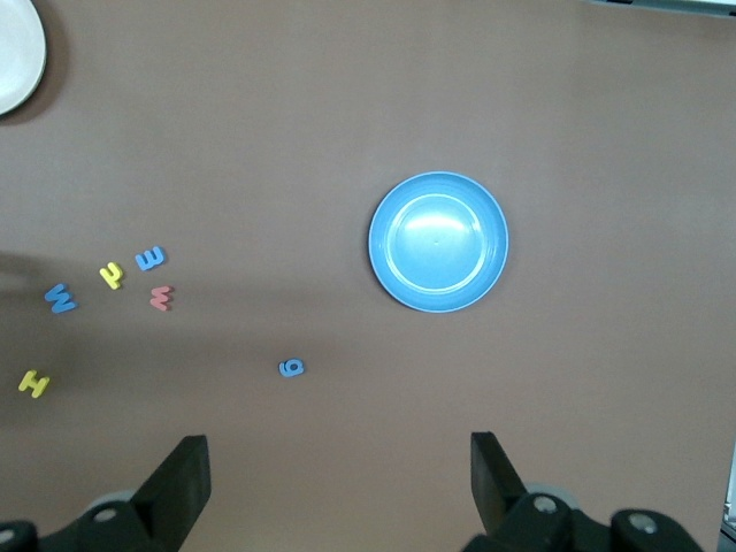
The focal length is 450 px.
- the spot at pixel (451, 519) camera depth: 688 millimeters.
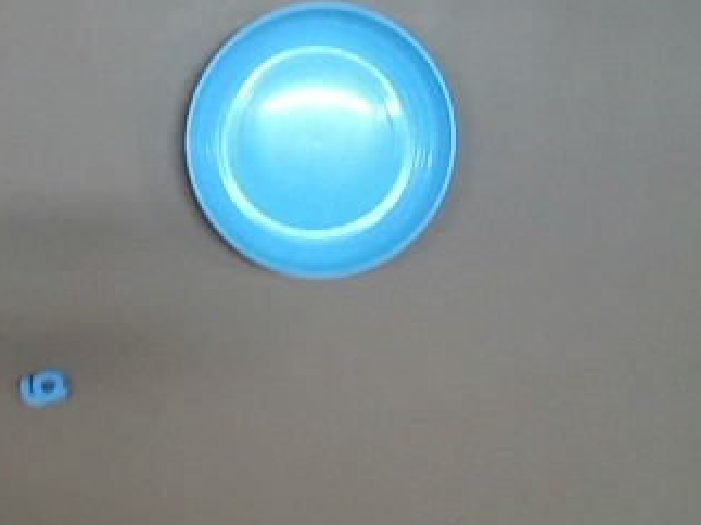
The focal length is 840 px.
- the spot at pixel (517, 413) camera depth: 702 millimeters.
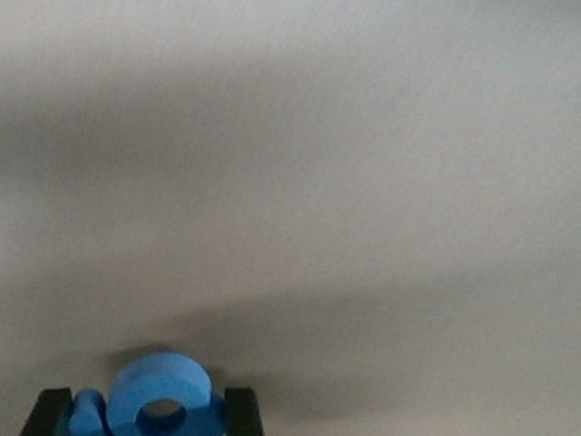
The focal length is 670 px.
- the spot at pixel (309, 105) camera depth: 152 millimeters.
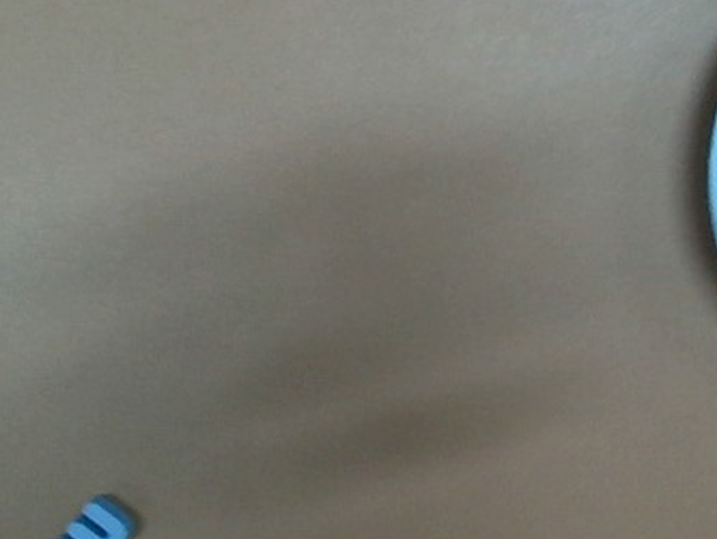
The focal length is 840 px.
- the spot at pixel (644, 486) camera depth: 359 millimeters.
